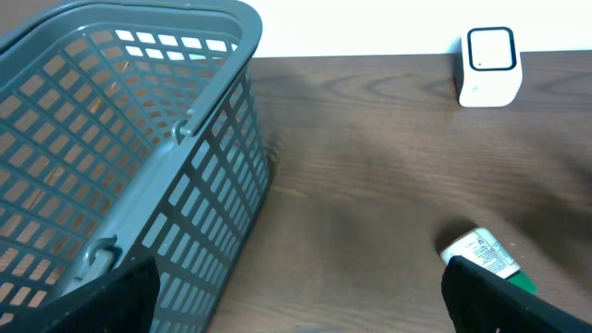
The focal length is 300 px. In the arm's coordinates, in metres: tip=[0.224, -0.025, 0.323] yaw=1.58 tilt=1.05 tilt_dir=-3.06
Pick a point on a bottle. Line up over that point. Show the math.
Bottle: at (475, 245)
Going straight down, the gripper lands: below the image
Offset right in the image ~ 0.178 m
Offset up in the image ~ 0.093 m
Image right, in the arm's axes = (cos(yaw), sin(yaw)) = (cos(1.58), sin(1.58)) = (-0.009, 1.000)
Image up, in the arm's axes = (-sin(yaw), cos(yaw)) = (-1.000, -0.009)
Move = offset right * image right + offset up * image up = 0.178 * (-0.009, 1.000) + 0.093 * (-1.000, -0.009) = (-0.095, 0.177) m
Goal = tip + move = (0.224, -0.025) + (-0.095, 0.177) = (0.129, 0.152) m
Length of the move = sqrt((-0.095)**2 + 0.177**2) = 0.201 m
Lined up to begin with (within 0.02 m)? 0.201 >= 0.02, so no
